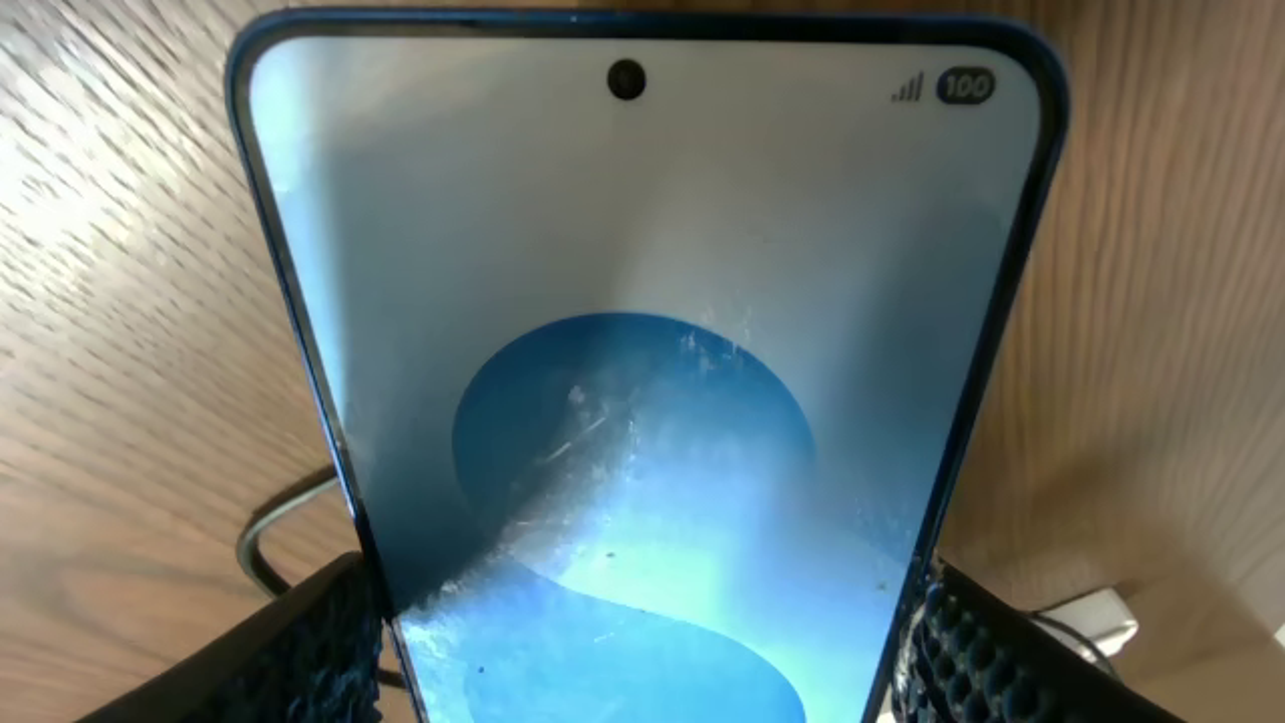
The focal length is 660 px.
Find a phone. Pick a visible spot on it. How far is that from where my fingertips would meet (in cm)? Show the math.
Where the fingertips would meet: at (641, 593), depth ≈ 9.5 cm
Phone: at (643, 302), depth ≈ 6.6 cm
Forward = object depth − fingertip depth = 6.6 − 9.5 = -2.9 cm
Right of the fingertips ≈ 0.1 cm
Down from the fingertips ≈ -4.0 cm
Distance = √(forward² + right² + down²) = √((-2.9)² + 0.1² + (-4.0)²) = 4.9 cm
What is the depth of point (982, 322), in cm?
6.5
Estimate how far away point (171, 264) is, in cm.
14.0
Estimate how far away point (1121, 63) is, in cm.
15.4
